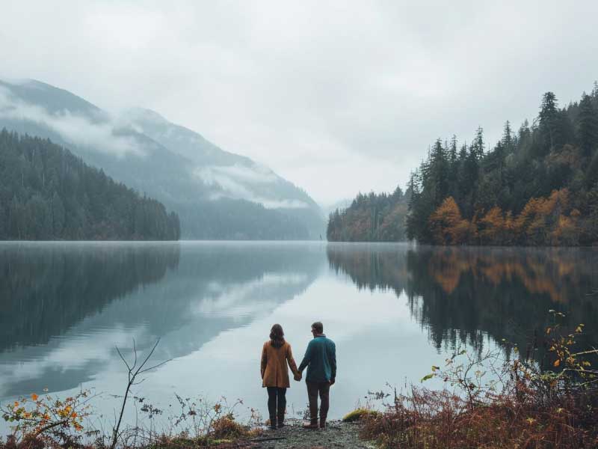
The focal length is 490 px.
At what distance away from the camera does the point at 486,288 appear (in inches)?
1394

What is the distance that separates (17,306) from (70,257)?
170ft

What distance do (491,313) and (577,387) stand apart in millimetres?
16892

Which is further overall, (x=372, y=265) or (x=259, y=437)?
(x=372, y=265)

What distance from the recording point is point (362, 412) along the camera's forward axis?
1185cm

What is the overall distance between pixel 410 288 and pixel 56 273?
33.3 meters

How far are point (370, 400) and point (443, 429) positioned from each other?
5.32 m

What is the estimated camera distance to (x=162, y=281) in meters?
45.1

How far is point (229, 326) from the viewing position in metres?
25.9

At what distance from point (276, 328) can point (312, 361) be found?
49.4 inches

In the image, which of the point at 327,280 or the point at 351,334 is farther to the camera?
the point at 327,280

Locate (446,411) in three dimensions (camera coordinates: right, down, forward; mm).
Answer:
(2899, 3662, 9680)

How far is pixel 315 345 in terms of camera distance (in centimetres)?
1080

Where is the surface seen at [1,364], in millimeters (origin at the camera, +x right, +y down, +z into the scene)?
(-10021, 4701, 16625)

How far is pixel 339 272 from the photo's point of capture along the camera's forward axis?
6044 cm

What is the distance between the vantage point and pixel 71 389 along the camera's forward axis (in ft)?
47.4

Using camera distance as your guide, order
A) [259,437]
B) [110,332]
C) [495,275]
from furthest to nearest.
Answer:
[495,275], [110,332], [259,437]

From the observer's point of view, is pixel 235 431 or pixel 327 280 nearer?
pixel 235 431

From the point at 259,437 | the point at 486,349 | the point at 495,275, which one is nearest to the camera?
the point at 259,437

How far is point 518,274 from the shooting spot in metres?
44.4

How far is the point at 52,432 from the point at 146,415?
312cm

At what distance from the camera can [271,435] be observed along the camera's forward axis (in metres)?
10.3

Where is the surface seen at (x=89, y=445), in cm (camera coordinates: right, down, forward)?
(-394, 415, 927)
